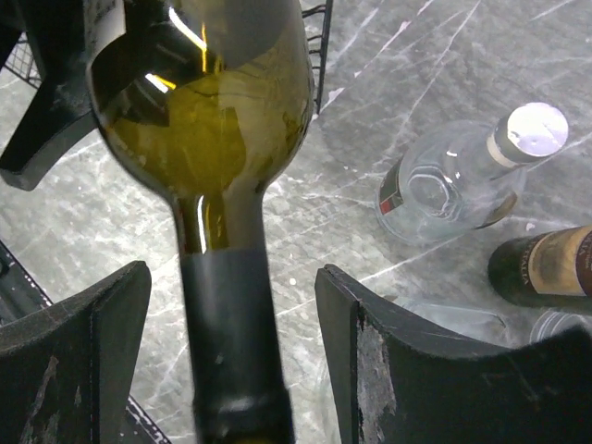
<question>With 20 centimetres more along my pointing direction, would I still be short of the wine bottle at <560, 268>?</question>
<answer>no</answer>
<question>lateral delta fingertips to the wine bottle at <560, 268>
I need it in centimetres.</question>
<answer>24.9 centimetres to the right</answer>
